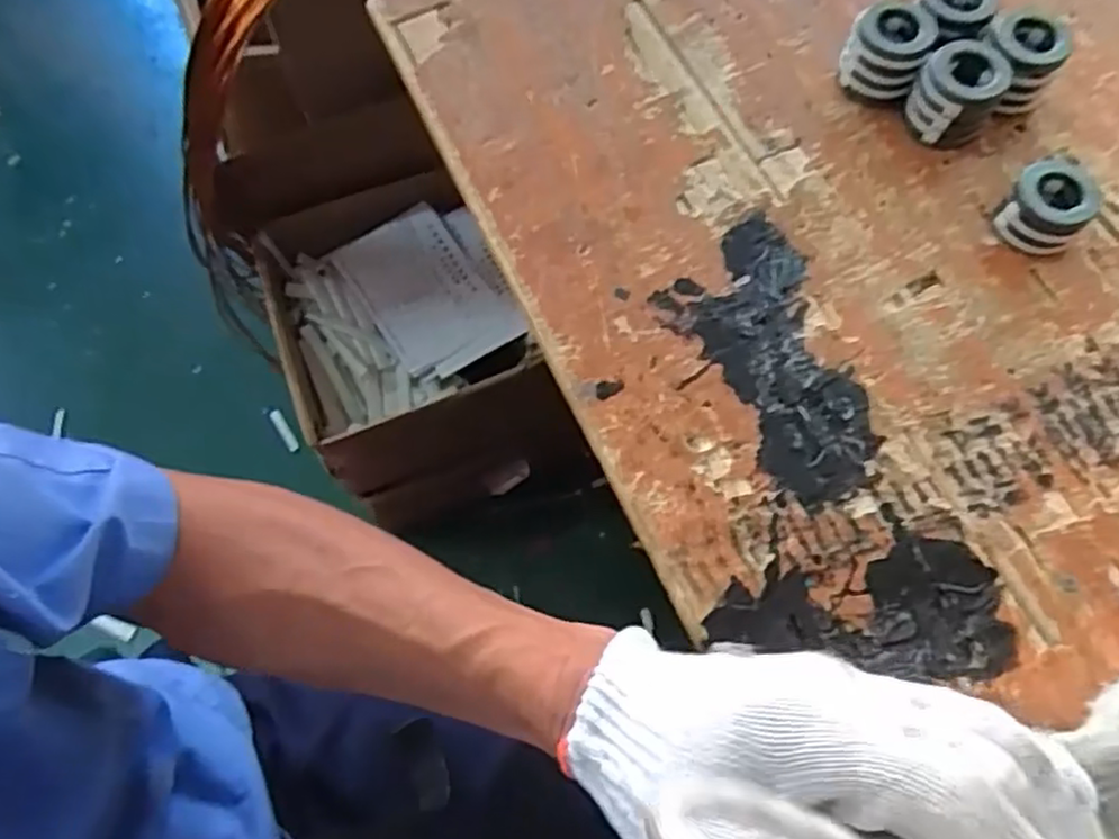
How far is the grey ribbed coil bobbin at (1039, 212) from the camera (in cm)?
46.1
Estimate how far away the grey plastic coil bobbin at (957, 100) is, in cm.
48.7
